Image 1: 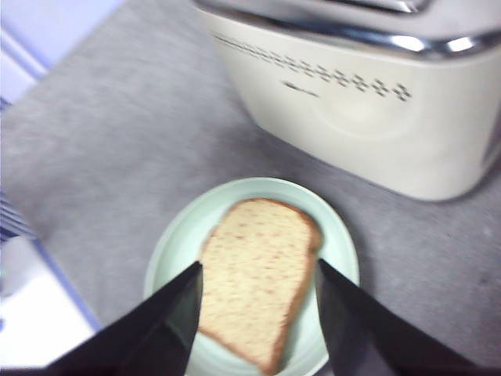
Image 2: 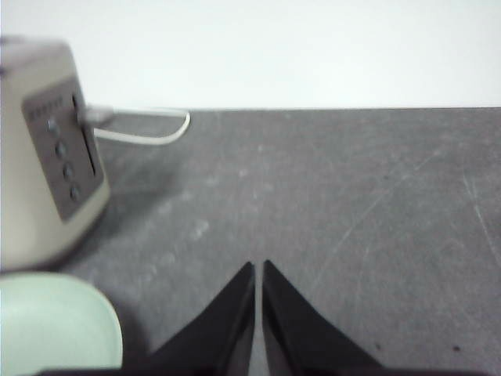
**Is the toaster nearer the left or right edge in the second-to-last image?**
right

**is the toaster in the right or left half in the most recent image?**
left

